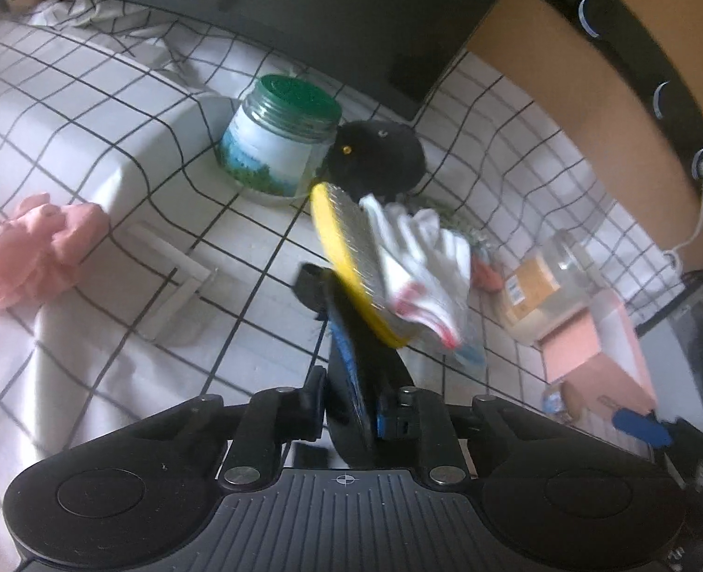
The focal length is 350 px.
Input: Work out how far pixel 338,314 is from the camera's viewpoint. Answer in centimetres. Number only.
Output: 13
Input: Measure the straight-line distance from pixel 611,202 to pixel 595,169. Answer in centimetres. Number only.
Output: 5
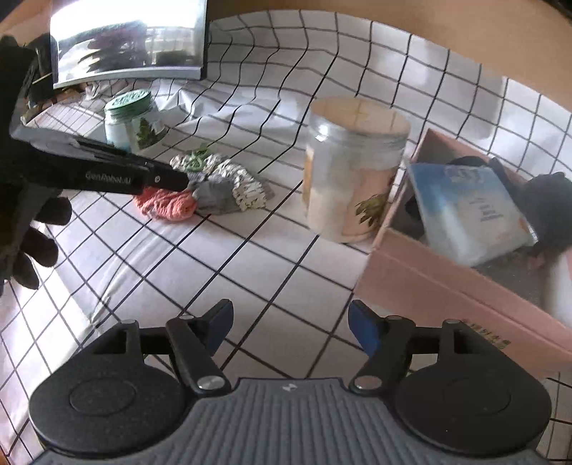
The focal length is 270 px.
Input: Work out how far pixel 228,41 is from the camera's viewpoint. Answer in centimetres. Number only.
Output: 32
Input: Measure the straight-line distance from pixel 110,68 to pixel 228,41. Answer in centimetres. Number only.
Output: 23
